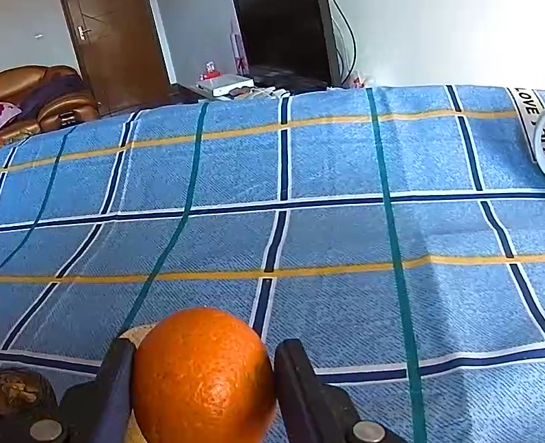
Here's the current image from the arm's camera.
| orange (x, y) | x=203, y=388 |
| pixel x=321, y=154 z-depth | 0.340 m |
| pixel x=148, y=304 camera depth | 0.245 m |
